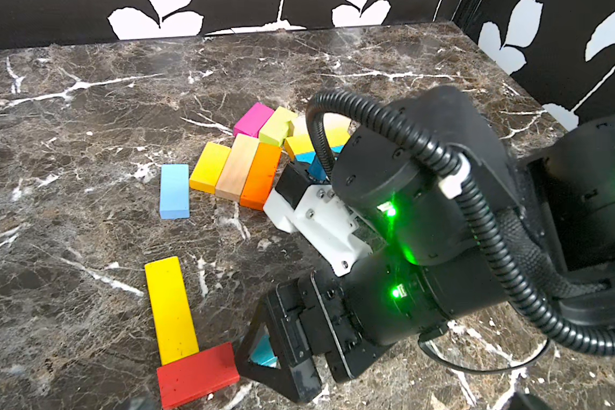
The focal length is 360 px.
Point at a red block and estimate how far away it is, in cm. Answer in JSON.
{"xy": [197, 377], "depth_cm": 29.0}
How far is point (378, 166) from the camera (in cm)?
15.9
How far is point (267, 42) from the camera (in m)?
0.62
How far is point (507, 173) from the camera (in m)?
0.16
